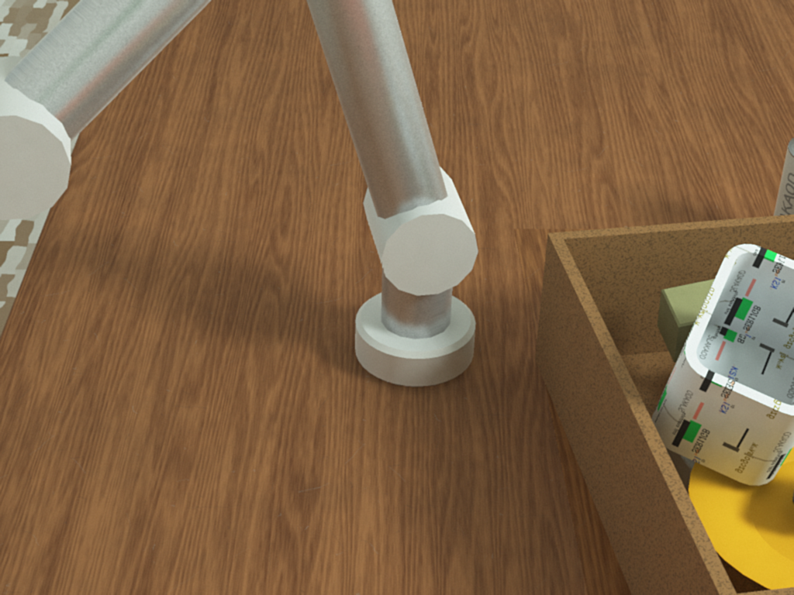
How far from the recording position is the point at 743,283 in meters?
0.998

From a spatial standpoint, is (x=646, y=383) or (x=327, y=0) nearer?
(x=327, y=0)

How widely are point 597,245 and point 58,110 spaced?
1.397 ft

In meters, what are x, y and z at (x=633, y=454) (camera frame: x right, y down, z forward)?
(0.152, 0.101, 0.934)

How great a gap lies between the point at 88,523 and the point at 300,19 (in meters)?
0.831

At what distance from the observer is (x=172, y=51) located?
5.256ft

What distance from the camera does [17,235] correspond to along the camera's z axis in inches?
108.49

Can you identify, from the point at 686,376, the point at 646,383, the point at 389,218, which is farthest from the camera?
the point at 646,383

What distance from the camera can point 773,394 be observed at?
3.295 ft

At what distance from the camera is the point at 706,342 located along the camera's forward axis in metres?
1.026

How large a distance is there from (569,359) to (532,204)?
323 millimetres

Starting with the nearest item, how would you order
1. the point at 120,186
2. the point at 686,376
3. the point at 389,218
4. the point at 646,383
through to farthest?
the point at 686,376
the point at 389,218
the point at 646,383
the point at 120,186

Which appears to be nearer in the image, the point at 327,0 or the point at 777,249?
the point at 327,0

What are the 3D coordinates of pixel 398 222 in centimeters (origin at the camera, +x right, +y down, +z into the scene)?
(0.1, -5.4, 105.3)

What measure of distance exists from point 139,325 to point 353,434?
0.221 m

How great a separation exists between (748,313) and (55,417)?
51.4 centimetres

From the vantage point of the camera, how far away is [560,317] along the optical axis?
1.082m

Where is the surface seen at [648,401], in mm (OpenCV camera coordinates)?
(194, 80, 1121)

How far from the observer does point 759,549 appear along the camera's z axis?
36.33 inches

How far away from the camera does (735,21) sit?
1703mm

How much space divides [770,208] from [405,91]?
0.501 m

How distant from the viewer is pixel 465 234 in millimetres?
1064

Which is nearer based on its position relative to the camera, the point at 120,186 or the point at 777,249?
the point at 777,249
